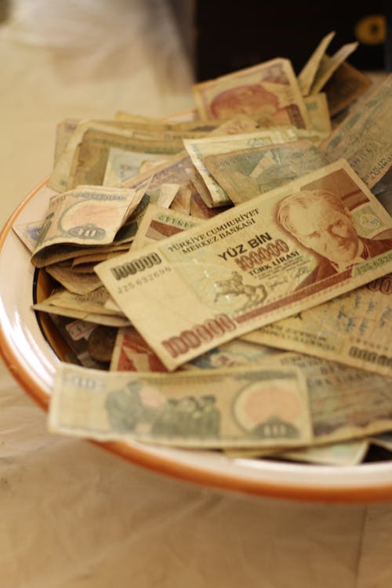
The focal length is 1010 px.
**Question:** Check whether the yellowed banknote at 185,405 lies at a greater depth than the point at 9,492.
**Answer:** no

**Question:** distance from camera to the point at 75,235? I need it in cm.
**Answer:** approx. 60.0 centimeters

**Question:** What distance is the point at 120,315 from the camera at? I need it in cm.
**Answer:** approx. 57.0 centimeters

